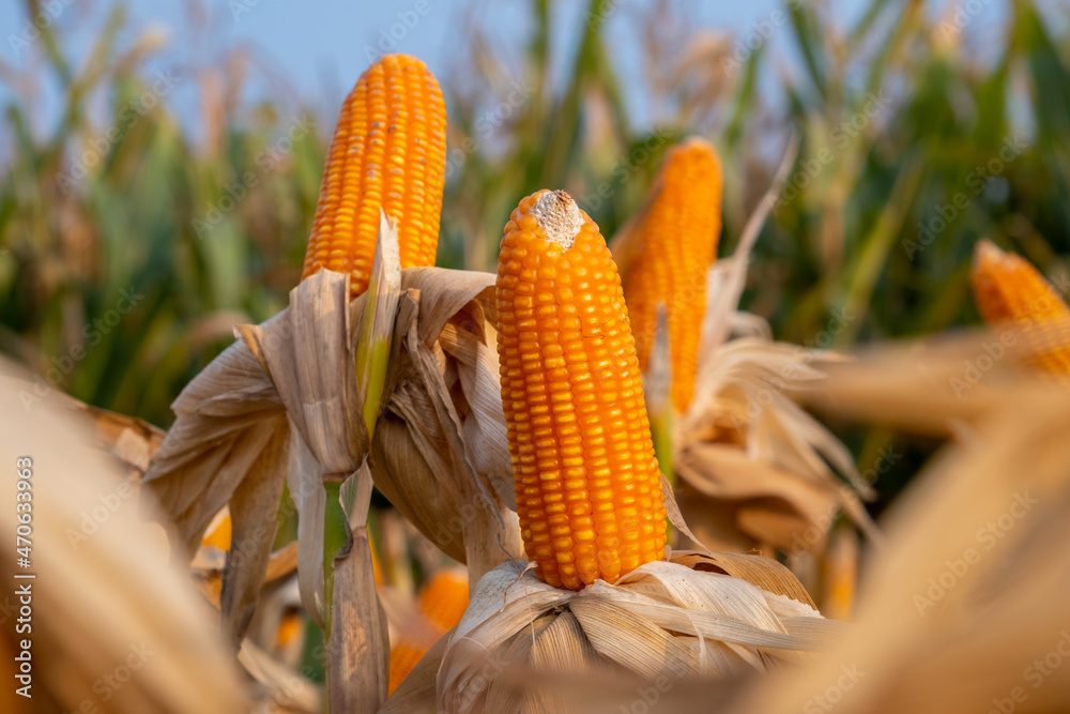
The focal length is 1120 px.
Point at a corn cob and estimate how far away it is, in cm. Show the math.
Position in the image: (575, 399)
Edge pixels: (543, 191), (604, 579)
Apparent size = sqrt((604 - 543)^2 + (579 - 191)^2) = 393 px
Actual size ≈ 15.3 cm
Distance = focal length * actual size / apparent size = 1120 * 15.3 / 393 = 43.6 cm
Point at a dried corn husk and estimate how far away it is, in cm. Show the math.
Position in the image: (326, 423)
Edge pixels: (163, 503), (493, 359)
Apparent size = sqrt((493 - 163)^2 + (503 - 359)^2) = 360 px
Actual size ≈ 16.2 cm
Distance = focal length * actual size / apparent size = 1120 * 16.2 / 360 = 50.4 cm
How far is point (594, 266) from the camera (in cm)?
43.9
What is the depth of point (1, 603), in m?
0.306
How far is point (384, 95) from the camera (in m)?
0.528
